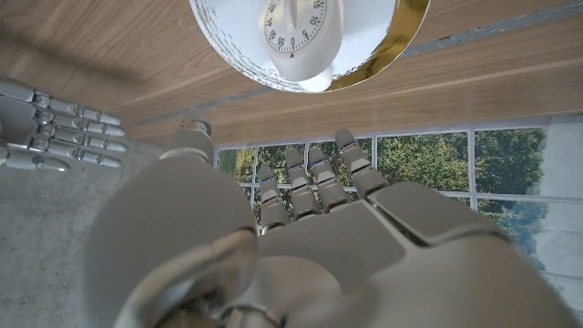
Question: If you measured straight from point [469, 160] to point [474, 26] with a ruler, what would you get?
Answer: about 32 cm

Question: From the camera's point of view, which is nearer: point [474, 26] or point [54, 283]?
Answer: point [474, 26]

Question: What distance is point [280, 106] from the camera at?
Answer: about 47 cm

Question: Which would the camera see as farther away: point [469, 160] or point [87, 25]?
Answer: point [469, 160]

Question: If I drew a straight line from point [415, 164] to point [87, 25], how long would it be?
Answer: about 66 cm

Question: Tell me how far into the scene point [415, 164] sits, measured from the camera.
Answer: about 50 cm

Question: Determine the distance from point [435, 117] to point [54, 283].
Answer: about 122 cm

